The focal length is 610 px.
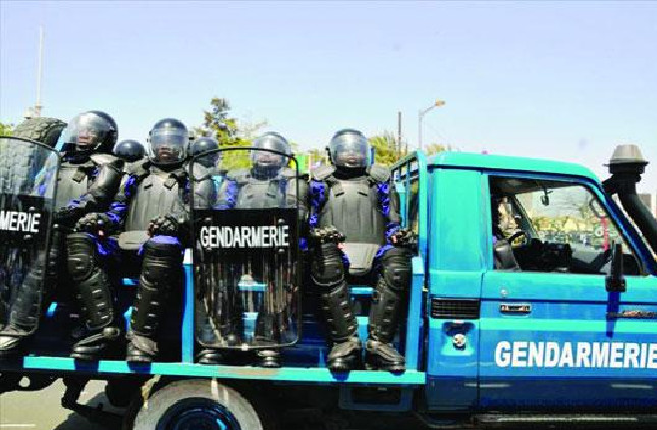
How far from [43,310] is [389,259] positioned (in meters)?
2.18

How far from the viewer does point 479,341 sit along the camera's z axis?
3.77 metres

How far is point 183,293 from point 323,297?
859mm

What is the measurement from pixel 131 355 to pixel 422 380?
1.75 meters

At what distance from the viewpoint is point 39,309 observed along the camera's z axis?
12.1 feet

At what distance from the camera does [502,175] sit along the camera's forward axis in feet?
13.2

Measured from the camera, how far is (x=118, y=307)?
3959 mm

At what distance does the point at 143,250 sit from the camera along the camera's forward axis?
12.4ft

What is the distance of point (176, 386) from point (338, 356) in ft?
3.41

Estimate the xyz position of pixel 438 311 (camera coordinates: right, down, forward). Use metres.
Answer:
(0.68, 0.59, 3.78)

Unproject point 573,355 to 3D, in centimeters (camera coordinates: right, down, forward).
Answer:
(153, 87, 382)

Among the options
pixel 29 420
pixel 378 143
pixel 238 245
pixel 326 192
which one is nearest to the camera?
pixel 238 245

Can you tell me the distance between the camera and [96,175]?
14.2ft

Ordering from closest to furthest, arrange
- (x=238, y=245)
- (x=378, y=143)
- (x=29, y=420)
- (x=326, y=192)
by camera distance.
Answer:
(x=238, y=245), (x=326, y=192), (x=29, y=420), (x=378, y=143)

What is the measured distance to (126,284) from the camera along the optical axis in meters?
3.92

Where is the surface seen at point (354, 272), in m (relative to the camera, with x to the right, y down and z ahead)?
(0.18, 0.38, 4.09)

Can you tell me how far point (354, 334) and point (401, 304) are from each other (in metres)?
0.34

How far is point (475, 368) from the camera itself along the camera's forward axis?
378 centimetres

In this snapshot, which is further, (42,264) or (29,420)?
(29,420)

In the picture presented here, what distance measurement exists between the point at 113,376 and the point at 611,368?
315cm

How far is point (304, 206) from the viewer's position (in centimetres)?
392

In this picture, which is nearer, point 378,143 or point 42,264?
point 42,264

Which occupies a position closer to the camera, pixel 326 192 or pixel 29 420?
pixel 326 192
